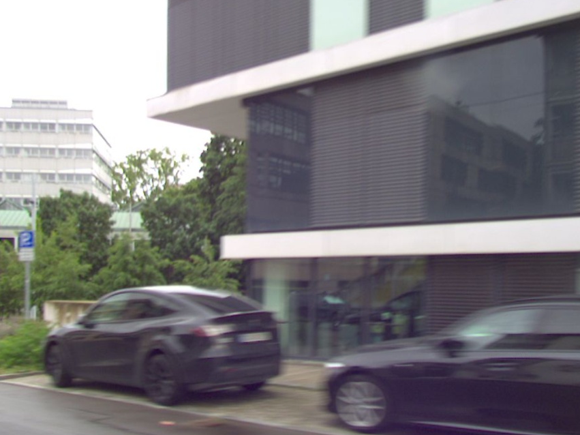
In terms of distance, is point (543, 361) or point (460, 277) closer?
point (543, 361)

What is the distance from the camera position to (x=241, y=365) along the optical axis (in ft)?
28.8

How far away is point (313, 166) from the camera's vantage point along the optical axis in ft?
47.5

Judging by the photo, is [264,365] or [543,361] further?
[264,365]

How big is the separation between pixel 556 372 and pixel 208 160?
212ft

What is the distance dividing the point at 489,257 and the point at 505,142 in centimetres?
191

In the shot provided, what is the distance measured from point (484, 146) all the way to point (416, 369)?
6.30 meters

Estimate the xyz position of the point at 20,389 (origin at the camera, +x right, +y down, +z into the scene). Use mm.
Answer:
(-4481, 2771, 10966)

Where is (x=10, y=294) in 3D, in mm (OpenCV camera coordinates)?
(-16584, 4444, 39706)

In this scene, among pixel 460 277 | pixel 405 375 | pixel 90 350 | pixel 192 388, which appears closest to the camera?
pixel 405 375

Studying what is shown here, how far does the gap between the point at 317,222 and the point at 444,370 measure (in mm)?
7886

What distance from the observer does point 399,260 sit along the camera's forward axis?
1481 centimetres

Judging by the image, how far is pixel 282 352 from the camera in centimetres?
932

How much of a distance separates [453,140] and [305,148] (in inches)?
134

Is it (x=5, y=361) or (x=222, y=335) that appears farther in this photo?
(x=5, y=361)

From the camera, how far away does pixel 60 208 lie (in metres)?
57.4

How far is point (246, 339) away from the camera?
899 centimetres

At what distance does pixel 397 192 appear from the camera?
13.1 meters

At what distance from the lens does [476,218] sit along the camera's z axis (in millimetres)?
12068

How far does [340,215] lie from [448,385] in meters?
7.59

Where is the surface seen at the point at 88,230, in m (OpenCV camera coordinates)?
(-18.35, 1.20, 61.90)

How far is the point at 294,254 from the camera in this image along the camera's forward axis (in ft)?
46.6

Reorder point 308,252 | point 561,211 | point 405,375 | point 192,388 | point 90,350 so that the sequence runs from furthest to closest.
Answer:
point 308,252 → point 561,211 → point 90,350 → point 192,388 → point 405,375
